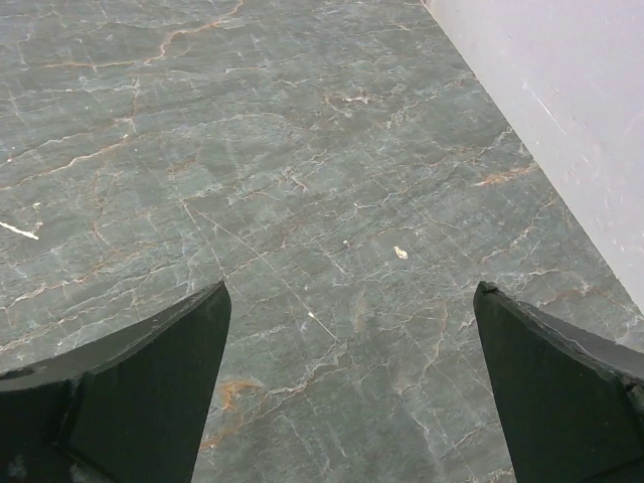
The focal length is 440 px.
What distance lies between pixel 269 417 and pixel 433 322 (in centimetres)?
10.2

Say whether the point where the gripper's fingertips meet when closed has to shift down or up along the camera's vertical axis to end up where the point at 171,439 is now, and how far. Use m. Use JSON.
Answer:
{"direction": "down", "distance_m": 0.030}

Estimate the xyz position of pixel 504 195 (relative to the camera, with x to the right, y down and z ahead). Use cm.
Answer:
(13.6, -3.4, 31.2)

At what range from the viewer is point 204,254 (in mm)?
248

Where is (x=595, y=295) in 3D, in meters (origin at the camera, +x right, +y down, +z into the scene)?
(0.179, 0.035, 0.270)

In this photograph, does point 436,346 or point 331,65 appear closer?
point 436,346

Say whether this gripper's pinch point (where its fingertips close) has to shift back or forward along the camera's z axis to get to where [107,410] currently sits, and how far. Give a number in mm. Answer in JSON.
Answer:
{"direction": "back", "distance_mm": 69}

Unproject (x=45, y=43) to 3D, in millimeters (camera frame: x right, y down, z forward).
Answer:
(-201, -145, 334)

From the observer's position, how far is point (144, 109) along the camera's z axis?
30.9 centimetres

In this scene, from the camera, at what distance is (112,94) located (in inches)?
12.33

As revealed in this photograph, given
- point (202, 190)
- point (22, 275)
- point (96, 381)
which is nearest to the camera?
point (96, 381)

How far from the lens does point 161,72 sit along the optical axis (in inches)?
13.18

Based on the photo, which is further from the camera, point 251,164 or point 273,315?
point 251,164

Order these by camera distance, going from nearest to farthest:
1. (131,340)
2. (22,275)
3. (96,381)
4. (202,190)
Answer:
(96,381) < (131,340) < (22,275) < (202,190)

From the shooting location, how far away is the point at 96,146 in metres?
0.28

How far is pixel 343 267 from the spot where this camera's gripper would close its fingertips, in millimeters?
106

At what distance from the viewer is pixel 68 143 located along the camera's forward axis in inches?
11.08

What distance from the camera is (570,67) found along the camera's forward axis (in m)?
0.35

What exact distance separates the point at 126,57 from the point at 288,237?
202 mm

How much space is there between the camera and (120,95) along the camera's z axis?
0.31 meters

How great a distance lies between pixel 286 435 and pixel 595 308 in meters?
0.21

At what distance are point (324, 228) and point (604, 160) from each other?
234 millimetres

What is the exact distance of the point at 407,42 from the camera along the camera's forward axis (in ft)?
1.38

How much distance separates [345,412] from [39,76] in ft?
0.98

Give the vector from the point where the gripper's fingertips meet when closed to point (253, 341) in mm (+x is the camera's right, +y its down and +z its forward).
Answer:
(-44, 33, 73)

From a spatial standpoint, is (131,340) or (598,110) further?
(598,110)

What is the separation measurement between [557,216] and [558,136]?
0.304 ft
